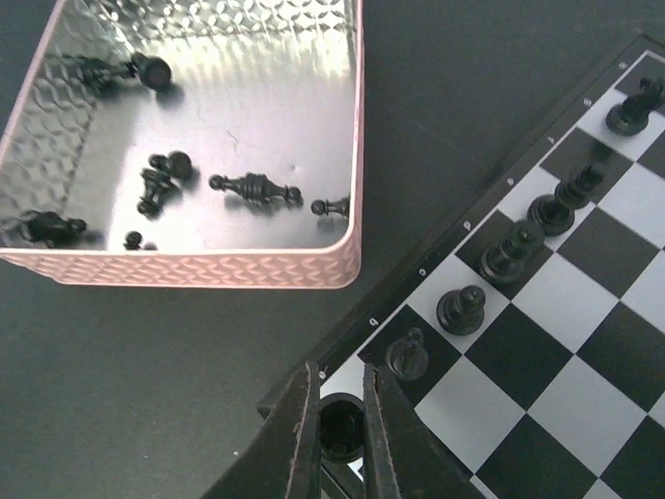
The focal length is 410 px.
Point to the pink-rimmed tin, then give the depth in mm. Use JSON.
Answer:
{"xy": [208, 270], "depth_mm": 183}

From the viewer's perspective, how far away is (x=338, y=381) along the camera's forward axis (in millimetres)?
171

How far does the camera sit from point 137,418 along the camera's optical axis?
189mm

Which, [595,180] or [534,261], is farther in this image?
[534,261]

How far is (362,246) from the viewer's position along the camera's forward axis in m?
0.208

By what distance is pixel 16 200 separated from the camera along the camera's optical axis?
0.653ft

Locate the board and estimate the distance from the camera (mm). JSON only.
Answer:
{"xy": [539, 385], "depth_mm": 162}

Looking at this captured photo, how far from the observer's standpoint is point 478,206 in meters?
0.193

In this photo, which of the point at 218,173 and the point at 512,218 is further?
the point at 218,173

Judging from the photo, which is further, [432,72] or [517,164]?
[432,72]

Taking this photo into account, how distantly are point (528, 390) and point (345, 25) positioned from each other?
228 millimetres

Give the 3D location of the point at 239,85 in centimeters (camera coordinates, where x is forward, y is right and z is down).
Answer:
(25.3, -5.5, -10.3)

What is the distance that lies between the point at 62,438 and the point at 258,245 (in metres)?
0.129

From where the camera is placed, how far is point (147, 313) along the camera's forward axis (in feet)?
0.681

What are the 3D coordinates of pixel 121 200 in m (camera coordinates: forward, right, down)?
(0.231, -0.119, -0.029)

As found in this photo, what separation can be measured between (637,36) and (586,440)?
0.211 m

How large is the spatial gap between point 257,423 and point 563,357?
0.134 meters

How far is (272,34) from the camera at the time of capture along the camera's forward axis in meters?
0.263

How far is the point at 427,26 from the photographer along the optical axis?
0.847ft
